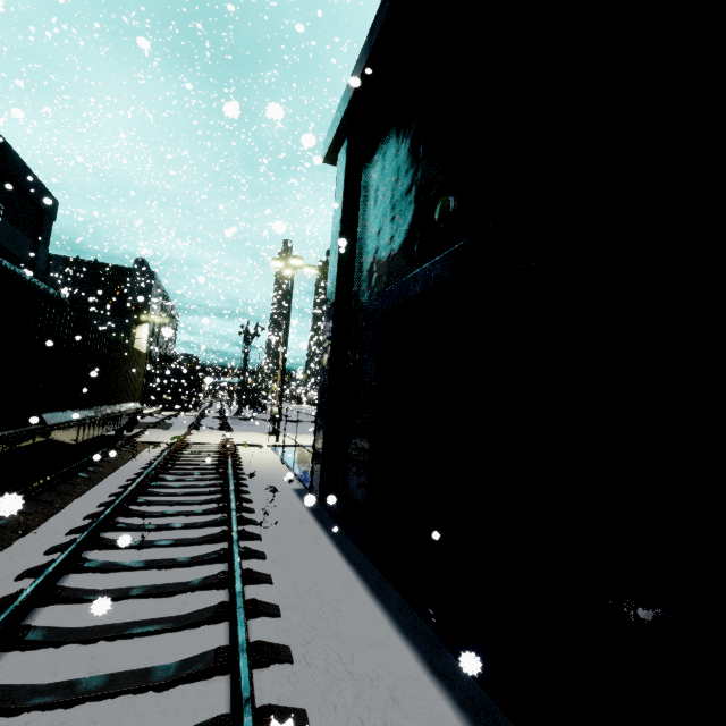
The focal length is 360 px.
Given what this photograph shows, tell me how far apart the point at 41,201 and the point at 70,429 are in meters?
12.5

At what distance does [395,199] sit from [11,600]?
8.53m

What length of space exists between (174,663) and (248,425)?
2930 centimetres

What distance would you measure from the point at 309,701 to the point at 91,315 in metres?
44.5

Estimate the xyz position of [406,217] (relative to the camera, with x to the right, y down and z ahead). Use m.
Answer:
(0.87, -2.90, 7.23)

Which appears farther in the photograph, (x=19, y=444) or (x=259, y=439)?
(x=259, y=439)

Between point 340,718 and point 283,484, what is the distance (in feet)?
27.0

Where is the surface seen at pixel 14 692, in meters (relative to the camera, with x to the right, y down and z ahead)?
(-2.68, 2.53, 2.79)

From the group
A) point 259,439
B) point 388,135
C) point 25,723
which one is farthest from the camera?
point 259,439

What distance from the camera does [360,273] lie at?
954 centimetres

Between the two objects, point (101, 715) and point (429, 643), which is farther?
point (429, 643)

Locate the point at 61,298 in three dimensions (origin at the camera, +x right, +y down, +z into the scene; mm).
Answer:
(-13055, -2778, 15734)

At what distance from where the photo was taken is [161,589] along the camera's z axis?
4430mm

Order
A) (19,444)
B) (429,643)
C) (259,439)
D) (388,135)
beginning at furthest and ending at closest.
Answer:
(259,439) > (388,135) > (19,444) > (429,643)

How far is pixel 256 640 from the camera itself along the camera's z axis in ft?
11.2

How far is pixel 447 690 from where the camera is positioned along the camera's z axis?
3.36 metres

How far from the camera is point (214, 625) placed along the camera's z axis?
3.86m

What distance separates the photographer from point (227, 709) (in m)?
2.85

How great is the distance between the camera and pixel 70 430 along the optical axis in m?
9.59

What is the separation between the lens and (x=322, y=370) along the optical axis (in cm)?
1013

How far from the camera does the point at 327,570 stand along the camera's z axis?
18.3ft

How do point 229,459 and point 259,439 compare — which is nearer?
point 229,459

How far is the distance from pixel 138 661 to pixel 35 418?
20.2 ft
